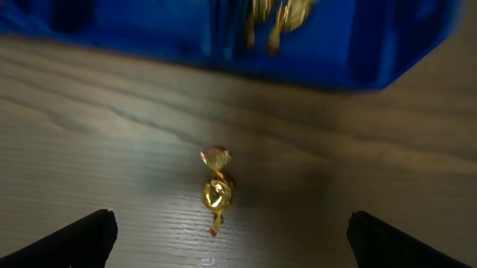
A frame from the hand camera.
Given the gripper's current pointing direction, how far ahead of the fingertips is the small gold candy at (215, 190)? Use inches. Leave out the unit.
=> 2.3
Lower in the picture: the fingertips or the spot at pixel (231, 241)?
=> the spot at pixel (231, 241)
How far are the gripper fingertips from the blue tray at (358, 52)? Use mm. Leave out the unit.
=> 137
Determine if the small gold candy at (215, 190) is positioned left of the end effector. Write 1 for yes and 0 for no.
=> 1
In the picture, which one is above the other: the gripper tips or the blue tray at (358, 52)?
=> the blue tray at (358, 52)
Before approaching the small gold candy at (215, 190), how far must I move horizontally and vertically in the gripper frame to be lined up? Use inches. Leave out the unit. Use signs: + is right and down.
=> (-0.7, 1.6)
